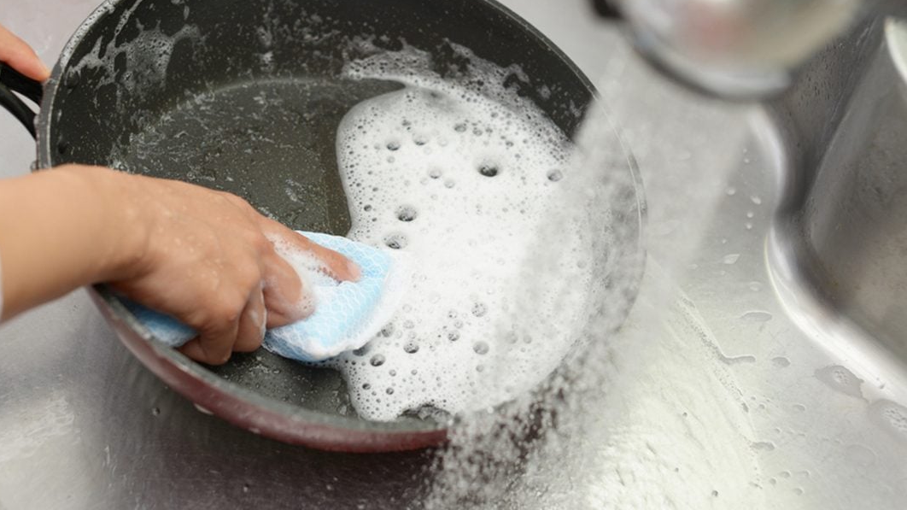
Q1. Checking: how far is the blue sponge at (x=330, y=313) from my camera right now? Answer in inches. Format: JSON
A1. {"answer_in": 25.6}

Q2. Find the depth of the pan rim. Answer in inches. Format: JSON
A2. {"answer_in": 21.9}

